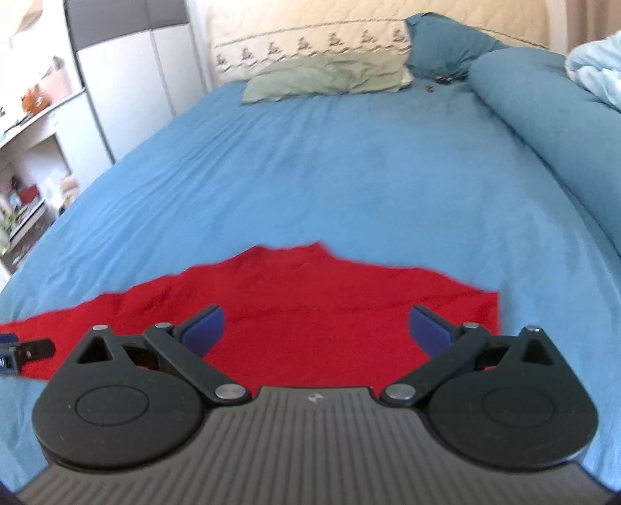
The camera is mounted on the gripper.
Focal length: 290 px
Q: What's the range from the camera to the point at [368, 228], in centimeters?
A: 38.4
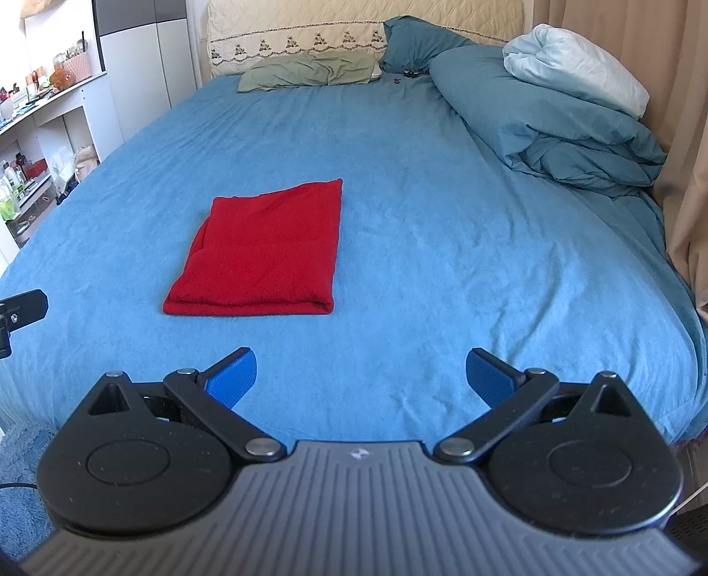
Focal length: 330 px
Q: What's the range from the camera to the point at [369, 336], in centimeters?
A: 39.2
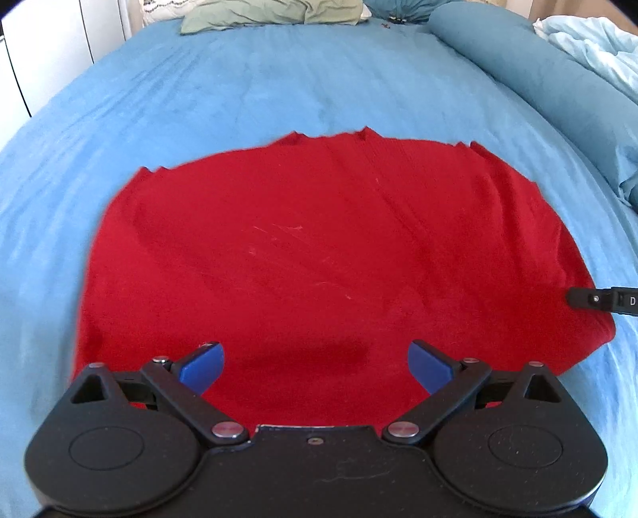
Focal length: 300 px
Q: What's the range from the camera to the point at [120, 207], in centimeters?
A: 22.3
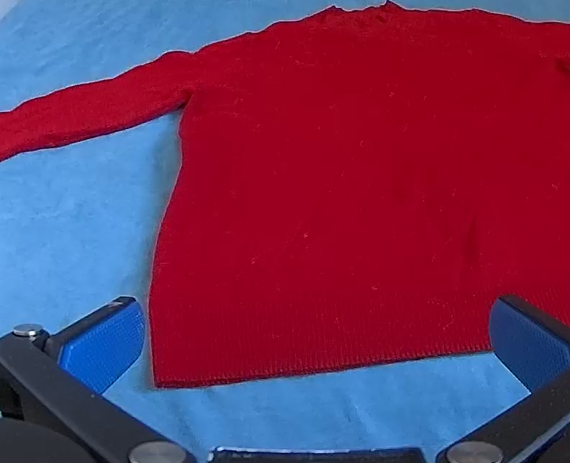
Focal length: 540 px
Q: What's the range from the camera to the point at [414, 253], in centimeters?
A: 39.0
